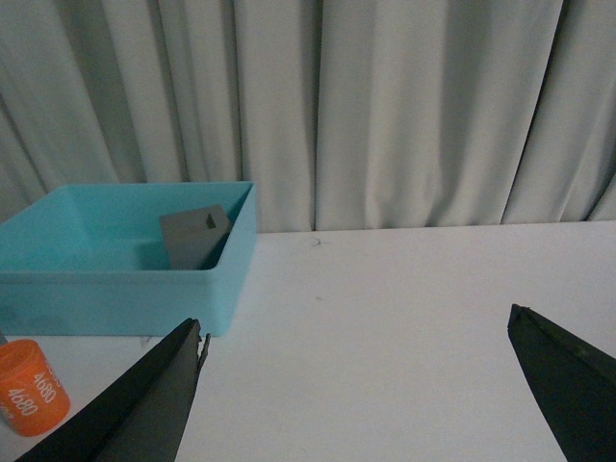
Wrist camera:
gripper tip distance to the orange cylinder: 0.366m
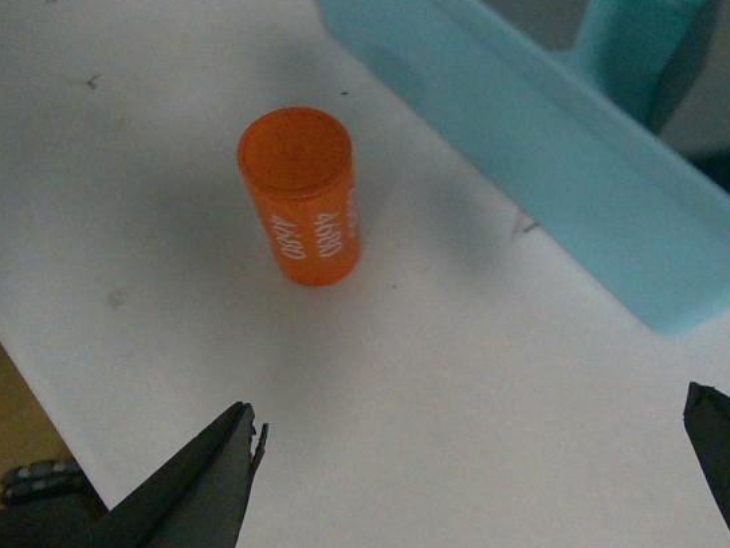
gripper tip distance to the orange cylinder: 0.138m
